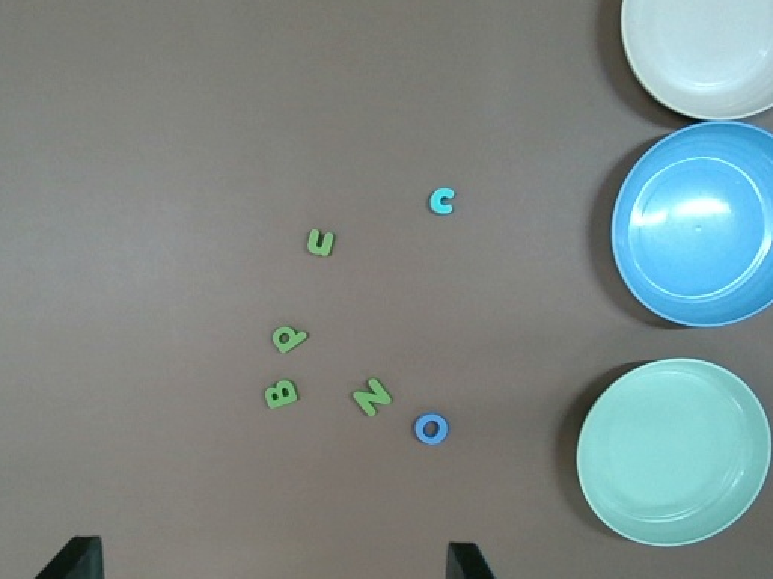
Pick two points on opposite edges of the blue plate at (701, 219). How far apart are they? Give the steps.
Real span ≈ 19.6 cm
Opposite edges: (700, 124), (700, 326)
Apparent span = 326 − 124 = 202 px
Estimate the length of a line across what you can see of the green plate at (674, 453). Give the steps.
Real span ≈ 19.8 cm
Opposite edges: (674, 359), (674, 545)
Apparent span = 545 − 359 = 186 px
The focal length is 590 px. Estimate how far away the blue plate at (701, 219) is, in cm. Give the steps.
Distance = focal length × real span ÷ apparent span = 590 × 19.6 ÷ 202 = 57.2 cm
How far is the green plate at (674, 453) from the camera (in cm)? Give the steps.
Distance = focal length × real span ÷ apparent span = 590 × 19.8 ÷ 186 = 62.8 cm
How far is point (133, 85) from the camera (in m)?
0.58
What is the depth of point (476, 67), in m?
0.58
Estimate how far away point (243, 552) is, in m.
0.64
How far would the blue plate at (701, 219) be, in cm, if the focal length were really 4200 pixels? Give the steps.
Distance = focal length × real span ÷ apparent span = 4200 × 19.6 ÷ 202 = 407.5 cm
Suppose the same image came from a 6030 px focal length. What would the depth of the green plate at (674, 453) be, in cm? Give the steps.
Distance = focal length × real span ÷ apparent span = 6030 × 19.8 ÷ 186 = 641.9 cm
